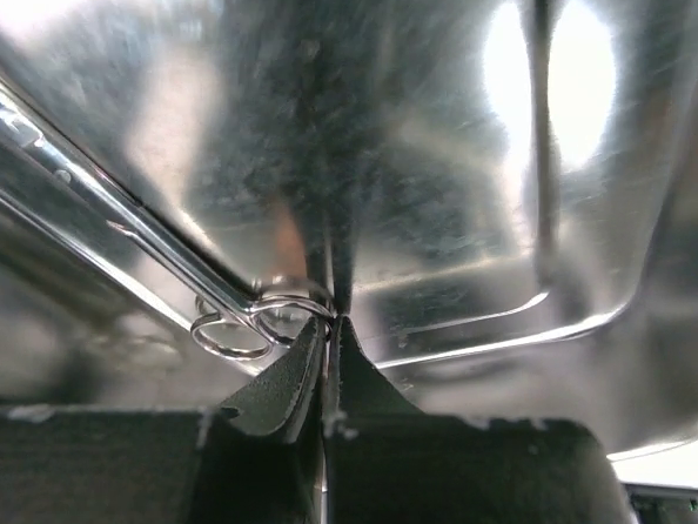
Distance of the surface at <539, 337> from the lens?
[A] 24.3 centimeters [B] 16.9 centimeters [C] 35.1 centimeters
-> B
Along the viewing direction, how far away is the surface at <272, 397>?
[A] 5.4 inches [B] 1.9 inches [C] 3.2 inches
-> C
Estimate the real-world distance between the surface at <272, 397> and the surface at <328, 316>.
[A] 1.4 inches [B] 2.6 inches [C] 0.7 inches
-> B
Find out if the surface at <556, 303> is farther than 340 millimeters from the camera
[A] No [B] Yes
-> A
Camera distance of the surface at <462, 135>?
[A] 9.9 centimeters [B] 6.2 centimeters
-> A
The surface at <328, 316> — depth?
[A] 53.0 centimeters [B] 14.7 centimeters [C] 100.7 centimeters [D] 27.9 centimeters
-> B
